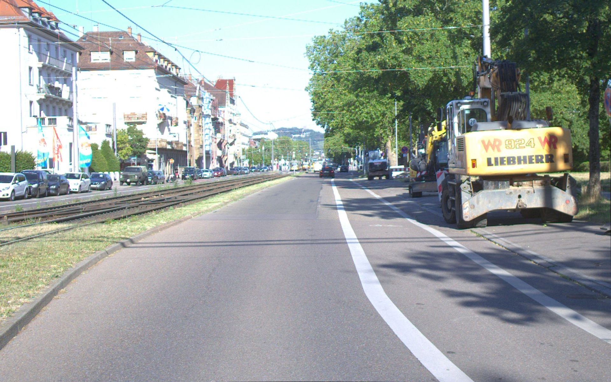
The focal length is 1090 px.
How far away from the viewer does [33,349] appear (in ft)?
30.5

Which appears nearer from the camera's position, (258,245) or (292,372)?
(292,372)

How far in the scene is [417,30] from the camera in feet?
189

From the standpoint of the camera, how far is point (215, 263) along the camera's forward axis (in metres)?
18.0

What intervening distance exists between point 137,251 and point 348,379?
12683 millimetres

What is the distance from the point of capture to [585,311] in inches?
484

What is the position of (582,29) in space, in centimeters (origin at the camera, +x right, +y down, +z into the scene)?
(803, -451, 3134)

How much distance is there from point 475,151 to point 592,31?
5.80 metres

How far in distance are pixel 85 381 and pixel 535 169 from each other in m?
18.8

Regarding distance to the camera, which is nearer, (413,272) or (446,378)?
(446,378)

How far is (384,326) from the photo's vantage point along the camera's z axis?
427 inches

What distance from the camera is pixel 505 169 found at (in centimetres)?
2540

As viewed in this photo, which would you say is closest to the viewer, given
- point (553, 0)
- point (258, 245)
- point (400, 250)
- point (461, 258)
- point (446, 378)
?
point (446, 378)

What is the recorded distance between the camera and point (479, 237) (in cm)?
2449

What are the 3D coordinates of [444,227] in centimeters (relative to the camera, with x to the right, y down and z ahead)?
(372, 105, 2870)

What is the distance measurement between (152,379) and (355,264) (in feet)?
32.8

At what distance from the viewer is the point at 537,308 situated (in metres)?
12.4

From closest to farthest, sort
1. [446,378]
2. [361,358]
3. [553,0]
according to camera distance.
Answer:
[446,378] → [361,358] → [553,0]

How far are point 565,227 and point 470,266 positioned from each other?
821cm

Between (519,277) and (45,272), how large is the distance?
679 cm

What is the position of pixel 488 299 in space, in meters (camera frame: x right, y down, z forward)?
(2.23, 1.35, 13.19)

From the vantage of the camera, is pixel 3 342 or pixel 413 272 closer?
pixel 3 342

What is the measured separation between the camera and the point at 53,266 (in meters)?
15.9
